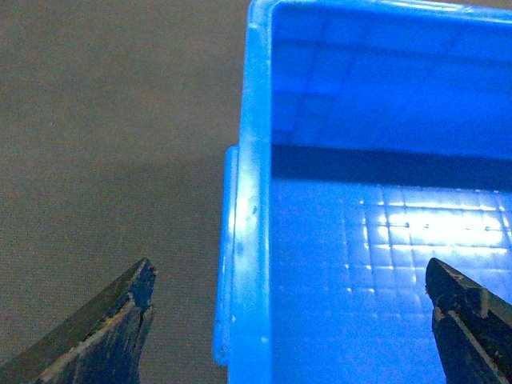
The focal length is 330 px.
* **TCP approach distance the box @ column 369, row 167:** 24.1 centimetres
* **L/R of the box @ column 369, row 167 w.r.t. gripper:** Right
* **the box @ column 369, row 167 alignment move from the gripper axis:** Right by 10.6 centimetres, down by 7.8 centimetres
